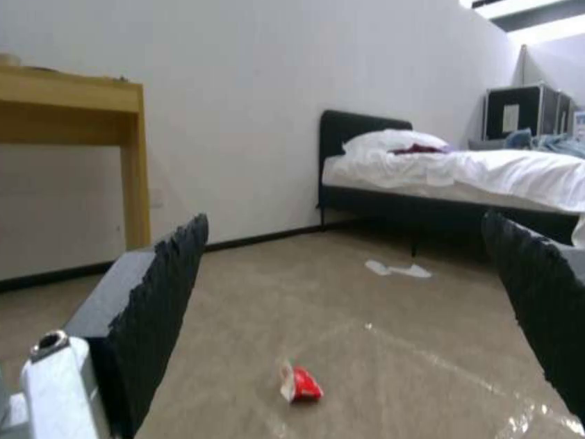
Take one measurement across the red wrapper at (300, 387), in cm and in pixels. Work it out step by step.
Real span ≈ 9.6 cm
Opposite edges: (299, 367), (302, 398)
Span in the image = sqrt((302 - 299)^2 + (398 - 367)^2) = 31 px
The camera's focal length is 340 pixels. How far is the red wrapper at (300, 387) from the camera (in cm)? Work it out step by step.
Distance from the camera = focal length * real span / span in the image = 340 * 9.6 / 31 = 105.3 cm
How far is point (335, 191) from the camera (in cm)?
294.2
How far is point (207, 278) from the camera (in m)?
1.94
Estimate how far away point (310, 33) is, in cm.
285.7
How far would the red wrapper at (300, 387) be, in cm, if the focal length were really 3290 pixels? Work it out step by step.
Distance from the camera = focal length * real span / span in the image = 3290 * 9.6 / 31 = 1018.8 cm
